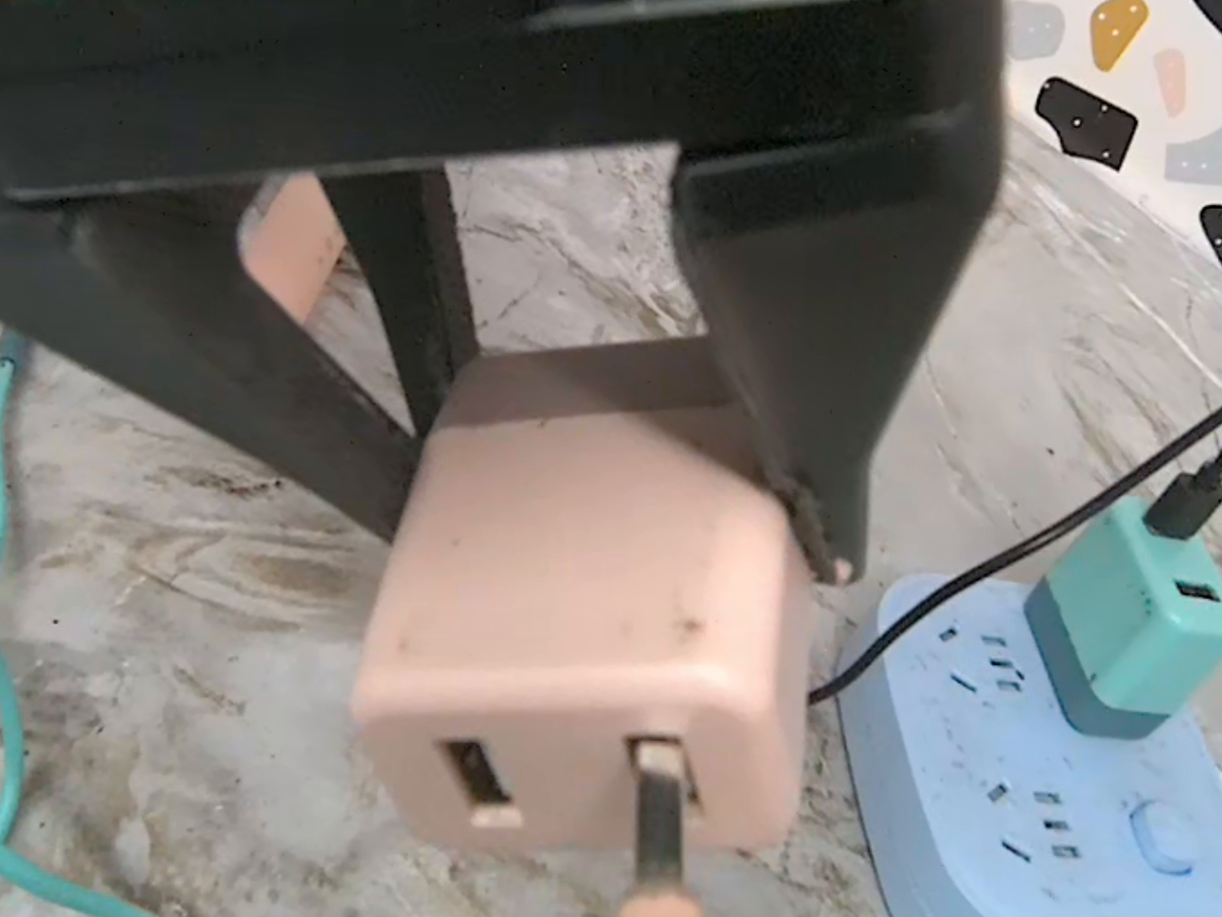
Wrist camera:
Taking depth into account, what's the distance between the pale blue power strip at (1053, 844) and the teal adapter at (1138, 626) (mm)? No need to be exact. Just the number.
52
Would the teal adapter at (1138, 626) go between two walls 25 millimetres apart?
no
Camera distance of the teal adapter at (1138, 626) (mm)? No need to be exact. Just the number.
294
